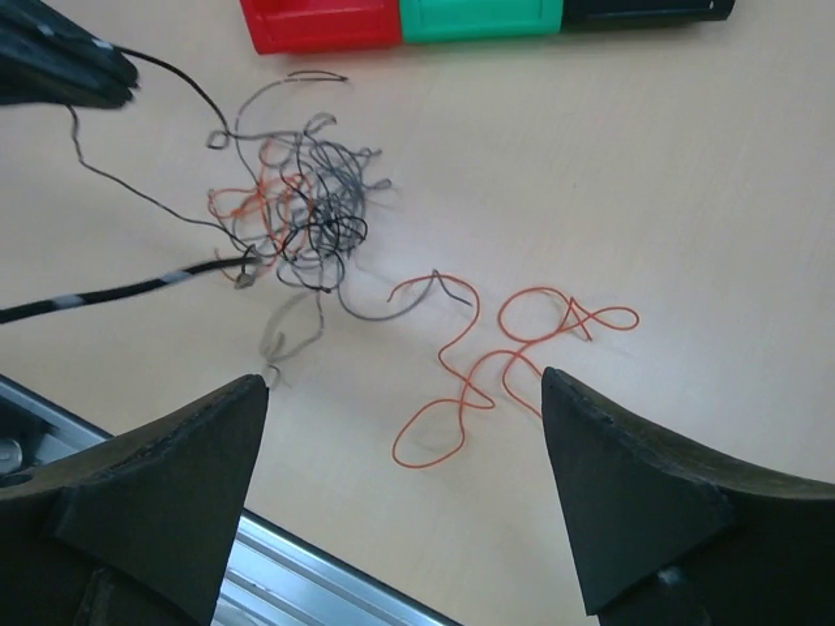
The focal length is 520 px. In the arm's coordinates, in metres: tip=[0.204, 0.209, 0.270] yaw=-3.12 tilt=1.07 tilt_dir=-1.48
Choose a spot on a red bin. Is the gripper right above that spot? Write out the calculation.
Red bin: at (320, 24)
Going straight down, the gripper lands at: (455, 403)
Error right in the picture: about -0.094 m
Error up in the picture: about 0.287 m
Picture right, in the arm's axes = (cos(yaw), sin(yaw)) = (cos(-3.12), sin(-3.12)) = (-1.000, -0.022)
Picture up, in the arm's axes = (-sin(yaw), cos(yaw)) = (0.022, -1.000)
Move = error right * picture right + error up * picture up = -0.094 * (-1.000, -0.022) + 0.287 * (0.022, -1.000) = (0.100, -0.285) m
New position = tip + move = (0.204, 0.209) + (0.100, -0.285) = (0.304, -0.076) m
Distance to move = sqrt(0.100^2 + (-0.285)^2) = 0.302 m
Lined up (within 0.02 m)? 0.302 >= 0.02, so no
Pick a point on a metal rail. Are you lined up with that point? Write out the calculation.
Metal rail: at (307, 574)
Going straight down, the gripper lands at: (455, 403)
Error right in the picture: about -0.114 m
Error up in the picture: about -0.126 m
Picture right, in the arm's axes = (cos(yaw), sin(yaw)) = (cos(-3.12), sin(-3.12)) = (-1.000, -0.022)
Picture up, in the arm's axes = (-sin(yaw), cos(yaw)) = (0.022, -1.000)
Move = error right * picture right + error up * picture up = -0.114 * (-1.000, -0.022) + (-0.126) * (0.022, -1.000) = (0.111, 0.129) m
New position = tip + move = (0.204, 0.209) + (0.111, 0.129) = (0.315, 0.338) m
Distance to move = sqrt(0.111^2 + 0.129^2) = 0.170 m
Lined up (within 0.02 m)? 0.170 >= 0.02, so no
